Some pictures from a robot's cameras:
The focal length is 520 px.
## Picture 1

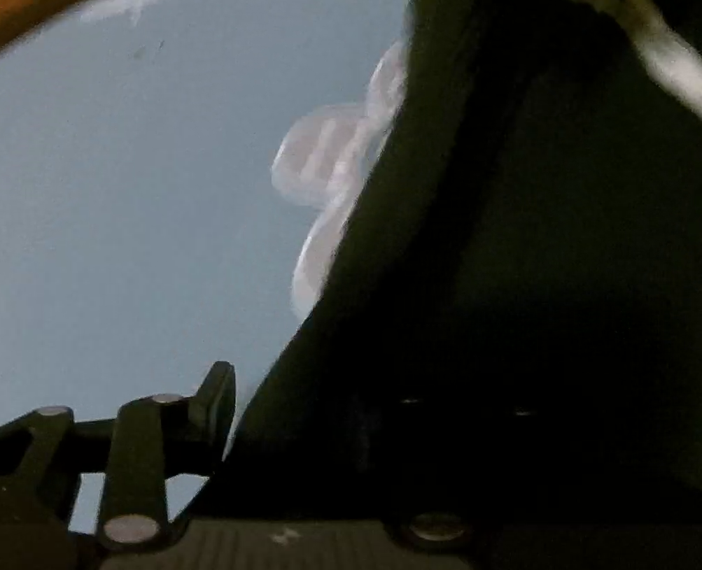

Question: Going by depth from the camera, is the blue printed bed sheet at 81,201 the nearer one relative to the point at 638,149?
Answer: Nope

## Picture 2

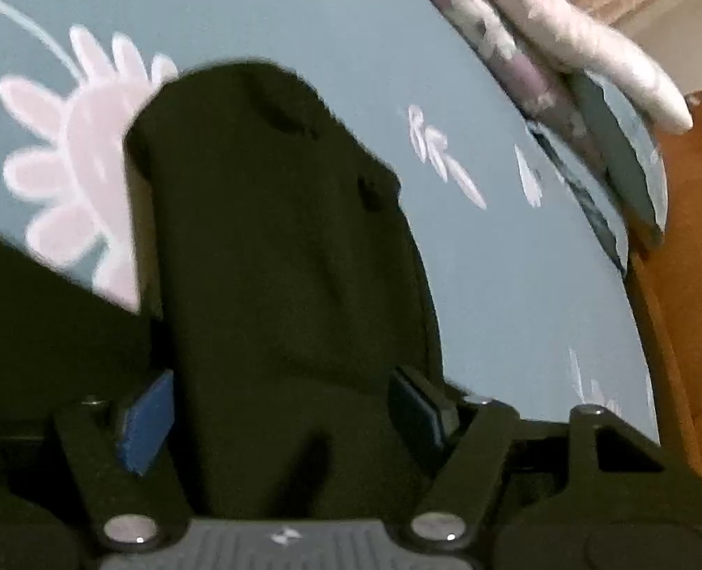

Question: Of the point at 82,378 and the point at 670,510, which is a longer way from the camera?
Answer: point at 82,378

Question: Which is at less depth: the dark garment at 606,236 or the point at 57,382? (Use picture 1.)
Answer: dark garment at 606,236

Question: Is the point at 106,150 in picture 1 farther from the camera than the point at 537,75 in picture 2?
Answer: Nope

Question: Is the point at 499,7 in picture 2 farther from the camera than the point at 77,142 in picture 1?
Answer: Yep

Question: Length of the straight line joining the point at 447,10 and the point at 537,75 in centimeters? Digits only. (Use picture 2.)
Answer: 22.8

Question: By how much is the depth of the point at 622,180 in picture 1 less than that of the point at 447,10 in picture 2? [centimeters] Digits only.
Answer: 66.5

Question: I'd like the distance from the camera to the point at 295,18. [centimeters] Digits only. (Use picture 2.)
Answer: 34.6

